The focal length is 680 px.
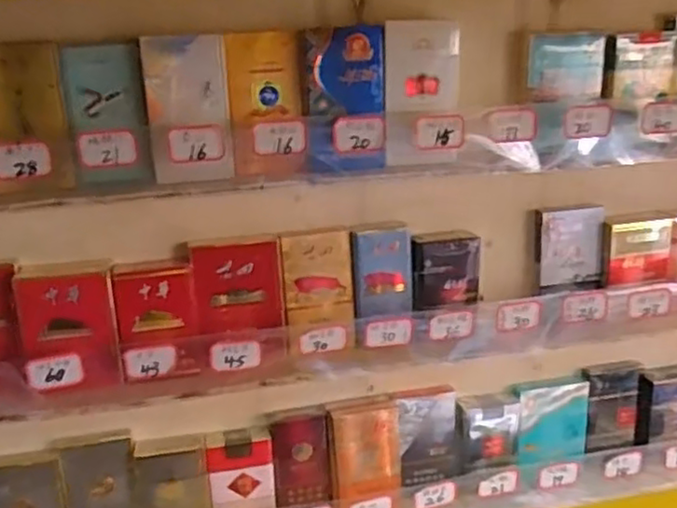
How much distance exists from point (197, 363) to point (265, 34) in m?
0.245

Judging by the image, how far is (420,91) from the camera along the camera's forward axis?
0.503m

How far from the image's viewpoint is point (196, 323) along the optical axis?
1.703 ft

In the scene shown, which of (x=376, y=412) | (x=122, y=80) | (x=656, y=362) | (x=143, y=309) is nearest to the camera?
(x=122, y=80)

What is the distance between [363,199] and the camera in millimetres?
539

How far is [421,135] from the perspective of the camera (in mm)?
487

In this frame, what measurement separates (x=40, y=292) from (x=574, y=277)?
426 mm

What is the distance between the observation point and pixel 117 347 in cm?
50.2

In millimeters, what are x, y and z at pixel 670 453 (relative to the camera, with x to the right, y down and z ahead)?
(302, 182, 631)

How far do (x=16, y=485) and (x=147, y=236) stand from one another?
0.765 feet

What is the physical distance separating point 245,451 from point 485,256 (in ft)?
0.837

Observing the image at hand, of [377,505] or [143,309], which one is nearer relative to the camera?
[143,309]

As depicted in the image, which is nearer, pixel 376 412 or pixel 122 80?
pixel 122 80

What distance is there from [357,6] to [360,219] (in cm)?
15.9

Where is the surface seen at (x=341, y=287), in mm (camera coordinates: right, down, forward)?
(3, 27, 550)

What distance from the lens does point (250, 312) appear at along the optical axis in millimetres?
531

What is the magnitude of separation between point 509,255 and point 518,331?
0.225 ft

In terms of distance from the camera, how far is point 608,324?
1.879ft

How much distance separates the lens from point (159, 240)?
0.505m

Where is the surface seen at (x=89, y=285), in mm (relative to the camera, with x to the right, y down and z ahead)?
(-178, 23, 482)

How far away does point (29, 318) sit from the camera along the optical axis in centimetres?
47.0

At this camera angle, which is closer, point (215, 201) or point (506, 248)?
point (215, 201)

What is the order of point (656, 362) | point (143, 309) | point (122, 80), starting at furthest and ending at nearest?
point (656, 362) → point (143, 309) → point (122, 80)
